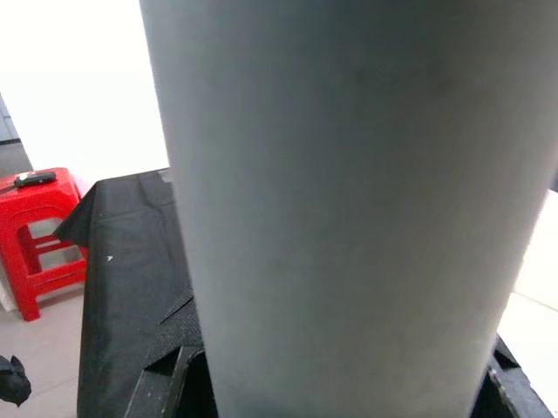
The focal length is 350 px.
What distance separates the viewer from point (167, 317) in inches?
2.82

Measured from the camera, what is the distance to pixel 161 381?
2.40 inches

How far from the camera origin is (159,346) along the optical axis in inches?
2.58

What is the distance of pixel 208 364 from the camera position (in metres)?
0.061

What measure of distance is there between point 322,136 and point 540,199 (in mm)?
31

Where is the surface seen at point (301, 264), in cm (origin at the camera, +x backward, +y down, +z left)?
(-4.5, 0.8, -0.3)

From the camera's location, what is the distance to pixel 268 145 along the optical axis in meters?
0.040

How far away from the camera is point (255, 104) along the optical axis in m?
0.038

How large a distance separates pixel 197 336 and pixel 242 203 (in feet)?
0.114

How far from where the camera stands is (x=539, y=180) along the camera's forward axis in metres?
0.043

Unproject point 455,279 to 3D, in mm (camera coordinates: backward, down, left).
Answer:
(-47, 10, -24)

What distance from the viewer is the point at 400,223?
0.137 feet

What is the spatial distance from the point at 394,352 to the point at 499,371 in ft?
0.088

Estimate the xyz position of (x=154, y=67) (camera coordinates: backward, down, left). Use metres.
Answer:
(-0.044, -0.017, 0.016)

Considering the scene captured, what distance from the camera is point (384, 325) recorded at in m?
0.049
